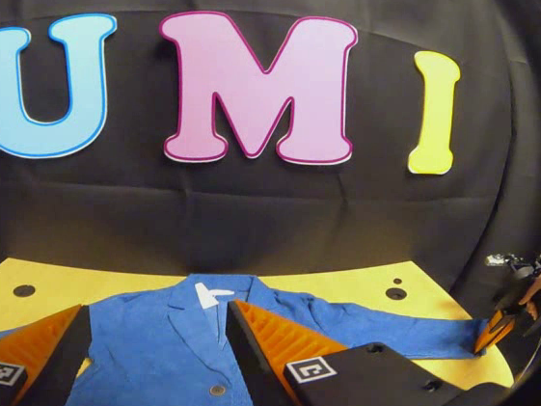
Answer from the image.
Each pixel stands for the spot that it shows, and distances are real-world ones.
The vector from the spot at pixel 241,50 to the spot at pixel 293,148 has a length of twenty-two centimetres.
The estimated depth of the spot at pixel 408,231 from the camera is seventy-five centimetres.
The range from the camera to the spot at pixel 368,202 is sixty-seven centimetres.
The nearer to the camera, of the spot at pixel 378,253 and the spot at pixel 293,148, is the spot at pixel 293,148.
